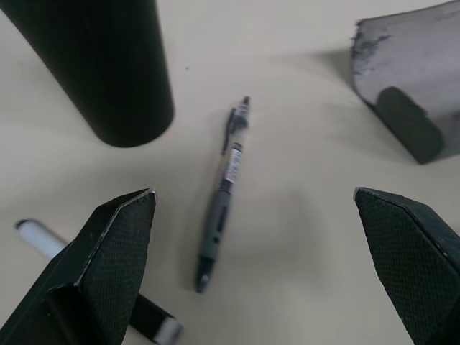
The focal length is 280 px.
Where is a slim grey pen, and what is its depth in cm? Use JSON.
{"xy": [223, 198], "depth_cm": 15.4}
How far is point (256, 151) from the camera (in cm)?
18.0
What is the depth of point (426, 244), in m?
0.06
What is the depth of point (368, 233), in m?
0.09
